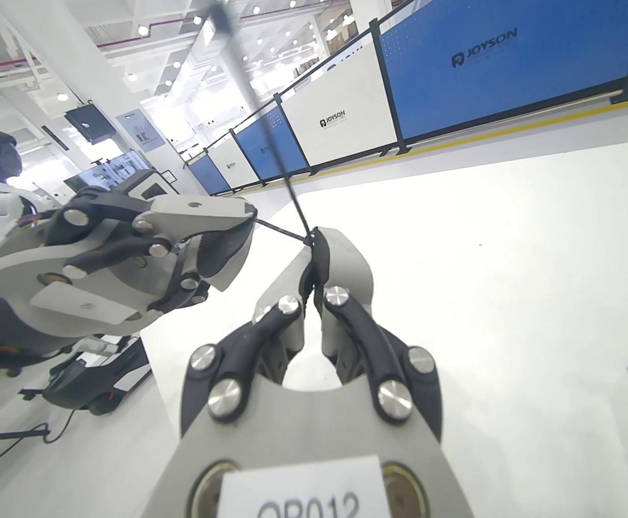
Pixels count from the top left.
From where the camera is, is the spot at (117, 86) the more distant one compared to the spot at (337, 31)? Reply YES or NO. NO
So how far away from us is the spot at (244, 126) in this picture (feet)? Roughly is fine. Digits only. 11
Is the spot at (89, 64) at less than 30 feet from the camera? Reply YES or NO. YES
